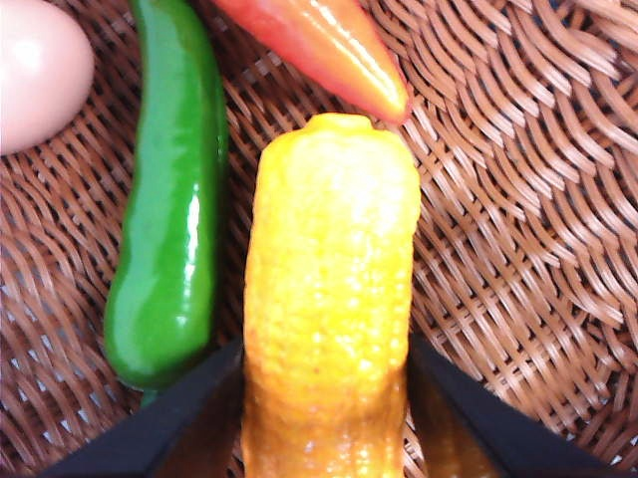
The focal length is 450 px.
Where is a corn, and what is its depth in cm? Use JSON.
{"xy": [334, 300], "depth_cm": 10.1}
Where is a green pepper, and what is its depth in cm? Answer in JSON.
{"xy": [170, 220], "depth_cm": 13.4}
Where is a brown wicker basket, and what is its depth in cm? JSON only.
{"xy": [518, 199], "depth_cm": 14.4}
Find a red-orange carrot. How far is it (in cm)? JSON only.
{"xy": [329, 45], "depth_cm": 13.5}
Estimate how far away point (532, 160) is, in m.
0.14
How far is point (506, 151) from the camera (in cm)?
14.4
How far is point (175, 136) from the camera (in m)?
0.14
